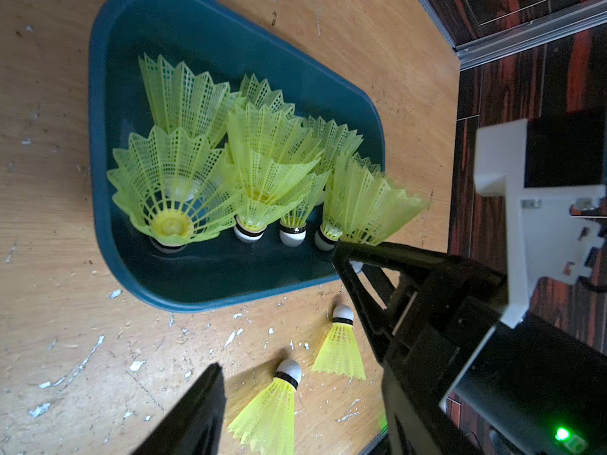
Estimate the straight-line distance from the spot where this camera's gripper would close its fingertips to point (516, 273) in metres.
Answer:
0.10

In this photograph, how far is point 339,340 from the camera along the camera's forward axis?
30.3 cm

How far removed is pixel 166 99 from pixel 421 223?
50.3 centimetres

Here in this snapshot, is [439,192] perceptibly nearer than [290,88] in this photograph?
No

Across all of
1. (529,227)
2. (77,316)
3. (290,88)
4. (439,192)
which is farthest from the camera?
(439,192)

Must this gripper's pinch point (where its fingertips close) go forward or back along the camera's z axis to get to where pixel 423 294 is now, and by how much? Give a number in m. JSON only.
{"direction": "forward", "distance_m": 0.034}

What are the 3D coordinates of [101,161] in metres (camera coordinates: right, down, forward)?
(-0.089, -0.027, 0.110)

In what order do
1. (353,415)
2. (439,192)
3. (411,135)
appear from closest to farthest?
(353,415)
(411,135)
(439,192)

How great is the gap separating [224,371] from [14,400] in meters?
0.13

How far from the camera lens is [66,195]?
15.1 centimetres

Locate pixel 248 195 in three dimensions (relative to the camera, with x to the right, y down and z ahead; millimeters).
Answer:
(-35, -19, 164)

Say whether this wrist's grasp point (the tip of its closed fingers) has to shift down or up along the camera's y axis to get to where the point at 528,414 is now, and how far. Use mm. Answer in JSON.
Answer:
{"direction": "down", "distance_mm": 25}

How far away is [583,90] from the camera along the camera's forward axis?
517mm

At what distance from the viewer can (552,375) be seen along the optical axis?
113mm

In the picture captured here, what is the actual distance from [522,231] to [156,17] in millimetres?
205

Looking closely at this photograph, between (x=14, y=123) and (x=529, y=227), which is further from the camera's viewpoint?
(x=14, y=123)

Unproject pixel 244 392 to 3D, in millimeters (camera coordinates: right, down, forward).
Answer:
(-58, 152, 249)

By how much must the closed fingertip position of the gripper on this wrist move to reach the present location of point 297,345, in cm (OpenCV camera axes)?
(-0.4, 7.8, 20.2)

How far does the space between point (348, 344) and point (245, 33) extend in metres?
0.30

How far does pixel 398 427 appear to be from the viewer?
3.02 inches

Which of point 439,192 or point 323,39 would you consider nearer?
point 323,39

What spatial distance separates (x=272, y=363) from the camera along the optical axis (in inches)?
10.70

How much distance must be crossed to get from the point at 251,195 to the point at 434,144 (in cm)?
52.1

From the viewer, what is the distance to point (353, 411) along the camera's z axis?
38.9 cm

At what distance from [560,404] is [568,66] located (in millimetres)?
709

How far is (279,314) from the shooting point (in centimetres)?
27.4

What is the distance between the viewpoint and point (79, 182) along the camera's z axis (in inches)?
6.10
